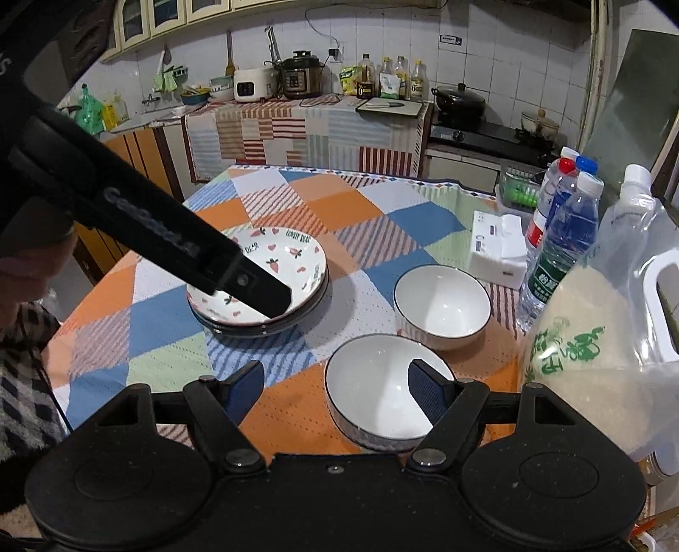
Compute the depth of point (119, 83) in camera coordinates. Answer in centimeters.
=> 162.4 cm
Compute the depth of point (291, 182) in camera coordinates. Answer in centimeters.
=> 72.5 cm
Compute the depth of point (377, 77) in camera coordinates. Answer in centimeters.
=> 140.8 cm
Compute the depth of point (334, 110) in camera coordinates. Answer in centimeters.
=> 128.0 cm
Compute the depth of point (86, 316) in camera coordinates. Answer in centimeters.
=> 43.3 cm
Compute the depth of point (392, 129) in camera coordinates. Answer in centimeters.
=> 126.4 cm
